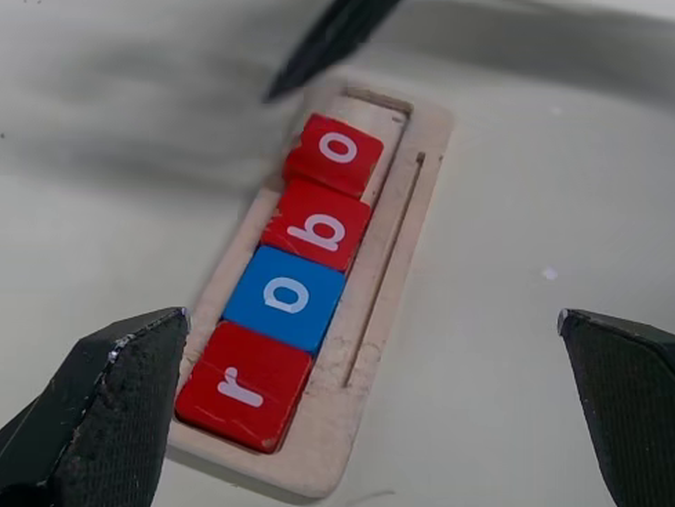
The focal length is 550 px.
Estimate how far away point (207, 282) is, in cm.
16.9
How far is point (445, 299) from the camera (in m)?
0.18
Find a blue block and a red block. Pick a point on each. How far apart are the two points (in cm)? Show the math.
Blue block: at (285, 299), depth ≈ 16.6 cm
Red block: at (240, 393), depth ≈ 14.9 cm
Gap in the image plane ≈ 2.8 cm
Depth gap = 16.6 − 14.9 = 1.7 cm
Total distance = √(gap in the image plane² + depth gap²) = √(2.8² + 1.7²) = 3.3 cm
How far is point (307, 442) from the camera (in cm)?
14.7
